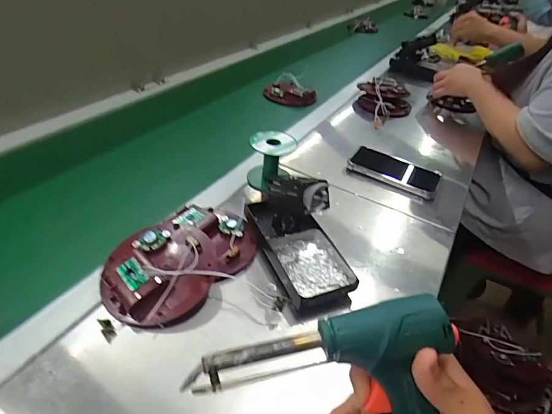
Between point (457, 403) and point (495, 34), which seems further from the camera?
point (495, 34)

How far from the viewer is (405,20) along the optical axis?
1.683m

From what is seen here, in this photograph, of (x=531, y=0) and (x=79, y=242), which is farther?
(x=531, y=0)

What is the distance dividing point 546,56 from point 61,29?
107.9cm

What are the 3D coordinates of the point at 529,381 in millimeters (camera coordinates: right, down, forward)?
(449, 309, 660)

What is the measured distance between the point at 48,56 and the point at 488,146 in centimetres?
109.6

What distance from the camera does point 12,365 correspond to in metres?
0.322

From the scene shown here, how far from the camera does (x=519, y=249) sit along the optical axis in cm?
86.4

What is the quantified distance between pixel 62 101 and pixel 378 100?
0.837 meters

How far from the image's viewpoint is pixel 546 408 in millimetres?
649

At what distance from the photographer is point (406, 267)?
57.7 cm

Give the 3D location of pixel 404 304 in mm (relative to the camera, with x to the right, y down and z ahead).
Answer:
(92, 70, 268)

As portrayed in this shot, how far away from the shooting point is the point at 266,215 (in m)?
0.505

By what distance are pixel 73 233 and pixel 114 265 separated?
0.246m

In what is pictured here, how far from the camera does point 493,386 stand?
2.185 feet

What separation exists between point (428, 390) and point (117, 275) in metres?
0.300

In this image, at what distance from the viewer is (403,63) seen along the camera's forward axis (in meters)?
1.094

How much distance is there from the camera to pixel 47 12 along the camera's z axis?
930mm

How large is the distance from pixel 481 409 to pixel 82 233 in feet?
1.912

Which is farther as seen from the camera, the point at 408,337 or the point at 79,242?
the point at 79,242

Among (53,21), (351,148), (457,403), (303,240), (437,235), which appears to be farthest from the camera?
(351,148)

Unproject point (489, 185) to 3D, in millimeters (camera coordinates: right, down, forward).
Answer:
(482, -50, 845)

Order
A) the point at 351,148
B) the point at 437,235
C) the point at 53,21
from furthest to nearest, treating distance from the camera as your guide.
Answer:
the point at 351,148 > the point at 53,21 > the point at 437,235
